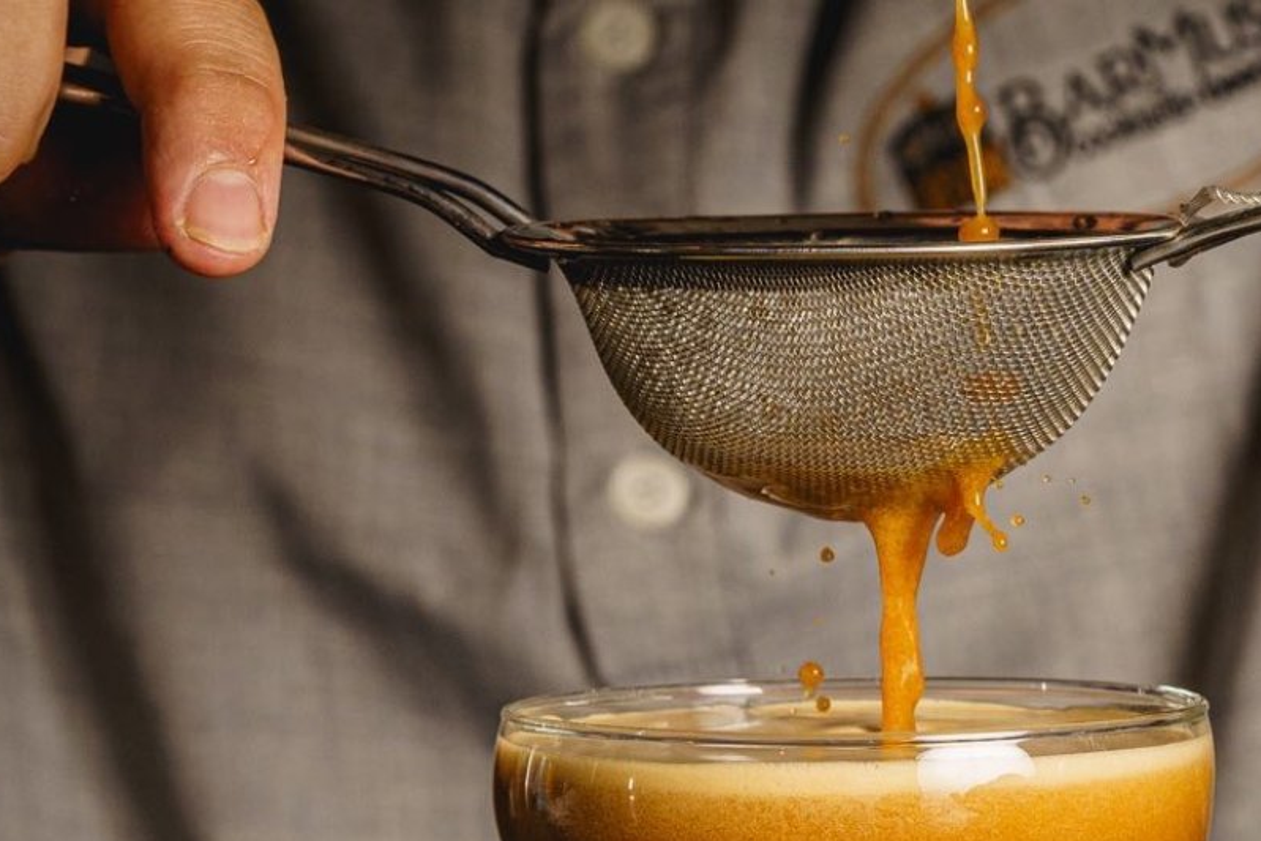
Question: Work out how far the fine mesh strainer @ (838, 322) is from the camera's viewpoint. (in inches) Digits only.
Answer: 15.7

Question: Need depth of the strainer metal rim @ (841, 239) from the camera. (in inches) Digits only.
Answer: 16.4

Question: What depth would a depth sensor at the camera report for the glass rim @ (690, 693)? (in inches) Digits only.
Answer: 15.9

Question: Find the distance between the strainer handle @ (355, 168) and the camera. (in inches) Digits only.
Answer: 15.0

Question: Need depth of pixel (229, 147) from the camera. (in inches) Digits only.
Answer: 15.2

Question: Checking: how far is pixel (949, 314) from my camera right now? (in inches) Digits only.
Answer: 15.7

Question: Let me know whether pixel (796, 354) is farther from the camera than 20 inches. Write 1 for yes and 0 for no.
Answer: 0

